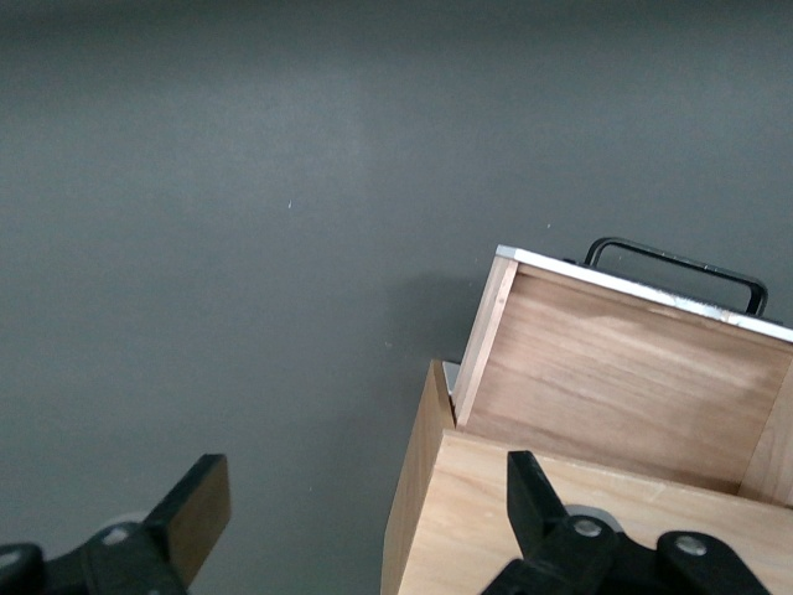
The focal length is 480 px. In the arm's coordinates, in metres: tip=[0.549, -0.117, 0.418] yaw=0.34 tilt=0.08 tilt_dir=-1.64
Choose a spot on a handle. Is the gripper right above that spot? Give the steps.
Handle: at (758, 298)
Going straight down, the gripper lands at: (403, 297)
Error right in the image: about 0.326 m
Error up in the image: about 0.015 m
Image right, in the arm's axes = (cos(yaw), sin(yaw)) = (cos(0.34), sin(0.34)) = (0.943, 0.333)
Image up, in the arm's axes = (-sin(yaw), cos(yaw)) = (-0.333, 0.943)
Move = error right * image right + error up * image up = 0.326 * (0.943, 0.333) + 0.015 * (-0.333, 0.943) = (0.302, 0.123) m
Target = tip + move = (0.549, -0.117) + (0.302, 0.123) = (0.851, 0.006) m
Distance to move = sqrt(0.302^2 + 0.123^2) = 0.326 m
Lined up (within 0.02 m)? 0.326 >= 0.02, so no
